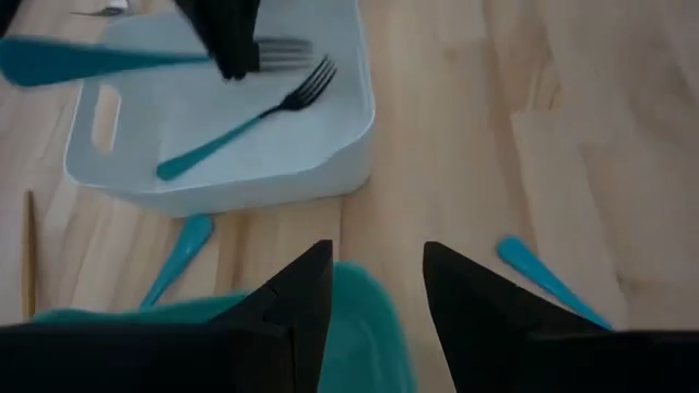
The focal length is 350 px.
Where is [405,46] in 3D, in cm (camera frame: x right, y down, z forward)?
(5.0, -14.2, 32.7)

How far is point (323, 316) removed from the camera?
0.287ft

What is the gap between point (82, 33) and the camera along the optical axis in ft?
1.25

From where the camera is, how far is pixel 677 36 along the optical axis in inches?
11.81

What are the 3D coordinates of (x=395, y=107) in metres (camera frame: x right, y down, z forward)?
(0.038, -0.079, 0.301)

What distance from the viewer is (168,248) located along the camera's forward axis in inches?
10.67

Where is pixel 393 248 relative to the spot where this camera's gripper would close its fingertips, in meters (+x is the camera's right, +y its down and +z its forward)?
(0.020, 0.016, 0.144)

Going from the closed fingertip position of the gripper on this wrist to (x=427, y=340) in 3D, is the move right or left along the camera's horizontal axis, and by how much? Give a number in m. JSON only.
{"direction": "right", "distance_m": 0.039}

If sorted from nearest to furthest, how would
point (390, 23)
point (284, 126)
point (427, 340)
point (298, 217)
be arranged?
point (427, 340), point (298, 217), point (284, 126), point (390, 23)

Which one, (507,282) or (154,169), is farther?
(154,169)

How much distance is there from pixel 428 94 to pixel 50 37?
0.41m

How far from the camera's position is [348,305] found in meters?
0.23

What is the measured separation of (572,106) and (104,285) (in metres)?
0.39

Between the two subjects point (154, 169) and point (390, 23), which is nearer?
point (154, 169)

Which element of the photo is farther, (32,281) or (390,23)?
(390,23)

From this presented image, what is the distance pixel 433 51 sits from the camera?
32.1 centimetres

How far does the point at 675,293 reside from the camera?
224mm

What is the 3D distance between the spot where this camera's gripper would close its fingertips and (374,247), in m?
0.15

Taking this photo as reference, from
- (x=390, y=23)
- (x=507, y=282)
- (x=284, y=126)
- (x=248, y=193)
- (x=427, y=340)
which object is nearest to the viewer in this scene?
(x=507, y=282)

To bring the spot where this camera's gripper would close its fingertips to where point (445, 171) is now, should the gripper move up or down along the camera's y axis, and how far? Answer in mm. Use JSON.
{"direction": "up", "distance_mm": 41}

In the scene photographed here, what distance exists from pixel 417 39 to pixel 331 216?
189 mm

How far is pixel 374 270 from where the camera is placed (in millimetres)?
249

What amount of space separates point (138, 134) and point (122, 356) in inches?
11.81

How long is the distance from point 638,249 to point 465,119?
151 mm

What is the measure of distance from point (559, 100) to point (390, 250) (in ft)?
0.62

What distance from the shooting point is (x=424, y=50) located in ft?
1.06

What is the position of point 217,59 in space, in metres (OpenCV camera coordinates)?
(-0.089, -0.093, 0.234)
